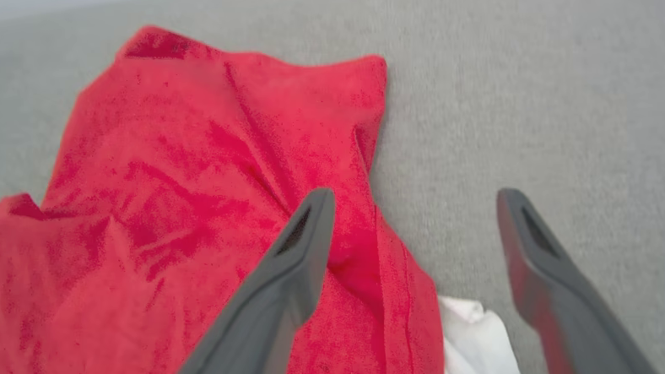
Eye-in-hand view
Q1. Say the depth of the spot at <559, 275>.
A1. Depth: 2.8 in.

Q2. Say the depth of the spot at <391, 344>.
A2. Depth: 7.2 in.

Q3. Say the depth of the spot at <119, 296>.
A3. Depth: 9.7 in.

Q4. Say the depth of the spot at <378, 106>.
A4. Depth: 10.9 in.

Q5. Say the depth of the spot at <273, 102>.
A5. Depth: 11.4 in.

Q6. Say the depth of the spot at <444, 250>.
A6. Depth: 8.9 in.

